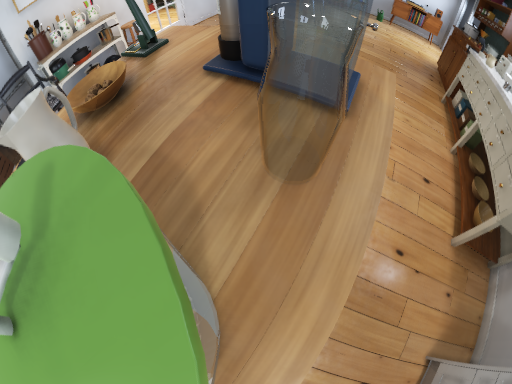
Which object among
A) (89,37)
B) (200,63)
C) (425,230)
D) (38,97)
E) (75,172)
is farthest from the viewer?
(89,37)

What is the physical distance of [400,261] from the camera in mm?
1031

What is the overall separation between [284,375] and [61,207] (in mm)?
234

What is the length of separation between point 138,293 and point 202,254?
0.160 m

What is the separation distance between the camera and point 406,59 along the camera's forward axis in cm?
225.2

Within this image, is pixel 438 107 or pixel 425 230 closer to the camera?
pixel 425 230

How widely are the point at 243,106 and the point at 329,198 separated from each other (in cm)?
19.8

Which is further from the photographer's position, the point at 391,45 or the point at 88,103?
the point at 391,45

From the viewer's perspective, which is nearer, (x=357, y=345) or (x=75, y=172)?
(x=75, y=172)

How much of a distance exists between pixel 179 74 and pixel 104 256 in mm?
432

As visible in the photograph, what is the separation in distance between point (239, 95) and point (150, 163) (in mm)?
185

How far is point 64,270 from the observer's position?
0.217ft

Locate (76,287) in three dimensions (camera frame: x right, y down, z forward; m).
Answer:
(-0.078, 0.042, 0.063)

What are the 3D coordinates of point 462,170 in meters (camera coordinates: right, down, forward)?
(1.711, -0.178, 1.178)

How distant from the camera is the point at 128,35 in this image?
190.2cm

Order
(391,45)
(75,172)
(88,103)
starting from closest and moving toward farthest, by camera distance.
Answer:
(75,172)
(88,103)
(391,45)

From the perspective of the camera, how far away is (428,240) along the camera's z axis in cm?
107.2

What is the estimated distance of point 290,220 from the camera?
23.7 cm

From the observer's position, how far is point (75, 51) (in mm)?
1403

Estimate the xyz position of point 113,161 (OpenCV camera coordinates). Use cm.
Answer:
(-22.6, -4.8, 28.5)

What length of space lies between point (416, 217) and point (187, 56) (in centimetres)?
152.5

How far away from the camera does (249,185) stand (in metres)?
0.259

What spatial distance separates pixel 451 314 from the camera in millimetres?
818
